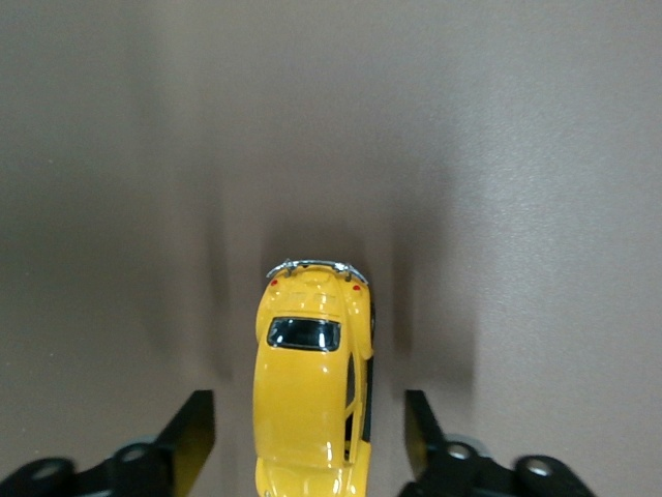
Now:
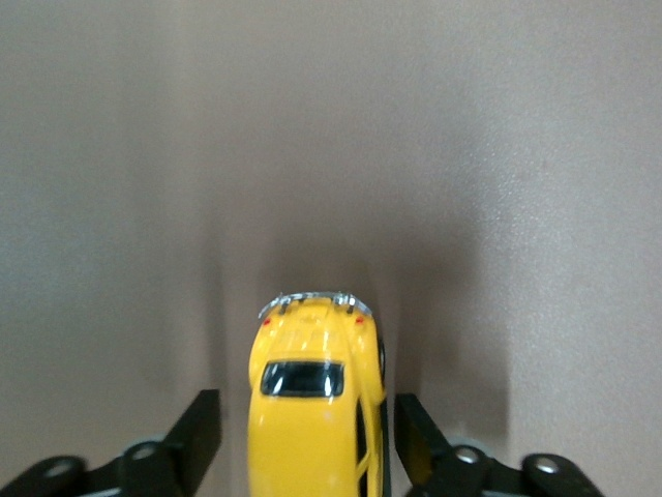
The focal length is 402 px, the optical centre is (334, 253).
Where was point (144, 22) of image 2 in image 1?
out of view
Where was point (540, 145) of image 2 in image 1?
out of view
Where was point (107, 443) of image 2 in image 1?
[111, 93]
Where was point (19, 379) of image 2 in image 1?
[17, 36]
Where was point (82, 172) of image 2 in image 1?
out of view
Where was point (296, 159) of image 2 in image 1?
out of view
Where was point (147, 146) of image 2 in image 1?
out of view
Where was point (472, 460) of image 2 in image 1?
on the gripper
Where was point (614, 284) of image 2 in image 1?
out of view
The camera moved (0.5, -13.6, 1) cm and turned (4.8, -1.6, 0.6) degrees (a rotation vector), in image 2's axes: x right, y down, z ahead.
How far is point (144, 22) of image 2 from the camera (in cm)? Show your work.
Match in image 1: out of view, so can't triangulate
Estimated depth ≈ 15.6 cm
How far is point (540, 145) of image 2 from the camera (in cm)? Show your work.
Match in image 1: out of view, so can't triangulate
Estimated depth ≈ 13.0 cm
